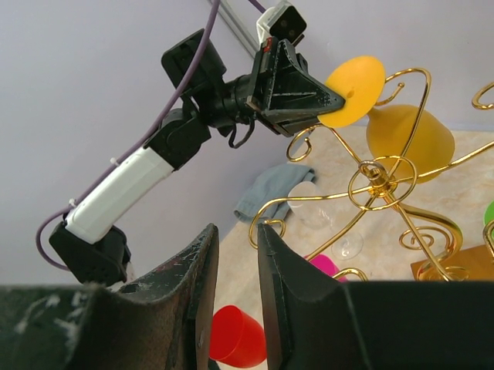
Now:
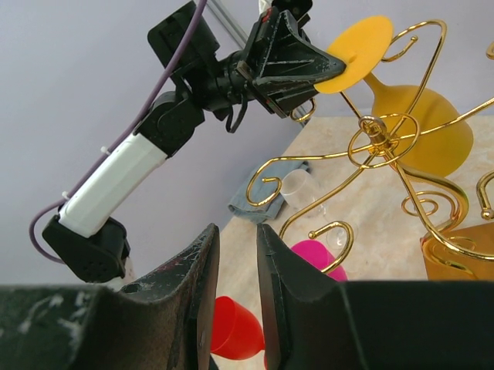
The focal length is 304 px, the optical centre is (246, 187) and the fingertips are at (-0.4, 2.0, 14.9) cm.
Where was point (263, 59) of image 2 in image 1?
[269, 91]
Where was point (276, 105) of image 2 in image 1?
[283, 129]
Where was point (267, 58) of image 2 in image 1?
[272, 90]
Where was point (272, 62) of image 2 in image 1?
[277, 94]
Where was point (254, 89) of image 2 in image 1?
[262, 118]
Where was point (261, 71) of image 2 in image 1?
[268, 103]
